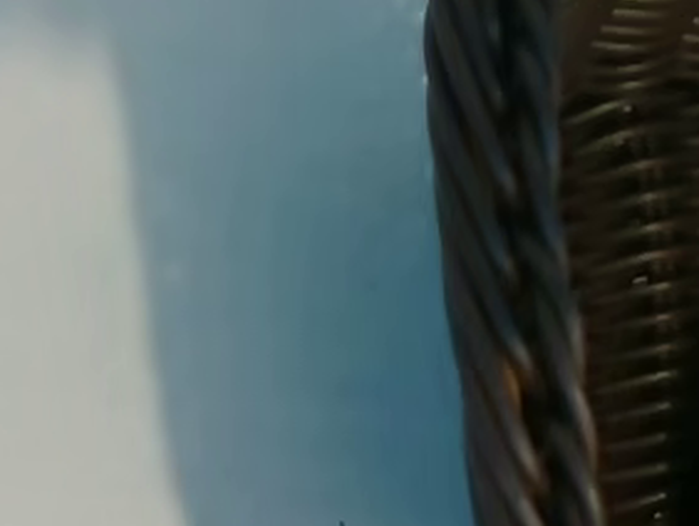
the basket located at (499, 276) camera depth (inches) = 4.6
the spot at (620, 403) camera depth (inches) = 6.8
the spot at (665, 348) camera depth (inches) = 6.8
